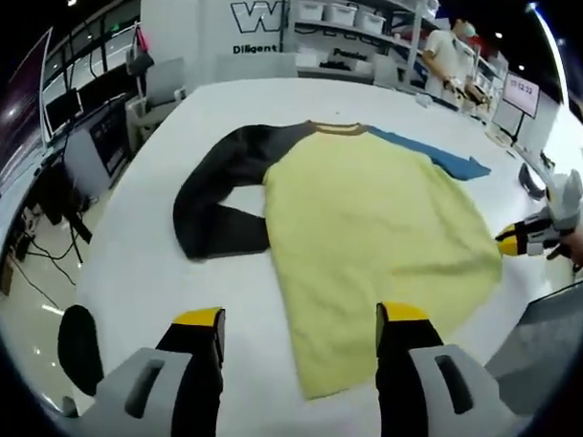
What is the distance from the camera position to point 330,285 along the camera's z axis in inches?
6.78

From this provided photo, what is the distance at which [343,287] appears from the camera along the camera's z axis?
171 mm

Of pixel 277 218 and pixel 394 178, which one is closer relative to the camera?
pixel 277 218

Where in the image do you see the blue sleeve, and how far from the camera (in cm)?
(433, 158), 34.2 cm

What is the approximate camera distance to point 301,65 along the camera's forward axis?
5.282ft

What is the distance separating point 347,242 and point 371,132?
1.018 ft

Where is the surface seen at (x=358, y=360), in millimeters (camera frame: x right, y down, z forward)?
(53, 113, 126)

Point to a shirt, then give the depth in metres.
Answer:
[366, 227], 0.217 metres

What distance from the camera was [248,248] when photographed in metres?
0.195

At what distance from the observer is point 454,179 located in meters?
0.310

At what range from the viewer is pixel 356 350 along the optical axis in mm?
132

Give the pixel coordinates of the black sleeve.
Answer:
[217, 193]

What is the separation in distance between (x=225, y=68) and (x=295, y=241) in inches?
43.18

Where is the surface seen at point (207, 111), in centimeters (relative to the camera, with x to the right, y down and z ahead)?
(-23.7, -30.0, 47.8)

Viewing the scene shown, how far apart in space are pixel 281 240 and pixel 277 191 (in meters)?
0.067

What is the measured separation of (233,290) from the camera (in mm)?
168

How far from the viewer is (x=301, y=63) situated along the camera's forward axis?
1597 mm

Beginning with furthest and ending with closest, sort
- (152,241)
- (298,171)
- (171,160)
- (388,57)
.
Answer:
(388,57)
(171,160)
(298,171)
(152,241)

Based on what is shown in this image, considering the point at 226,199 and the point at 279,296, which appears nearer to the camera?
the point at 279,296

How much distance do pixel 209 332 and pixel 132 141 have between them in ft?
7.748

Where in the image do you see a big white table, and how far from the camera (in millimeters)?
(155,265), 176 millimeters
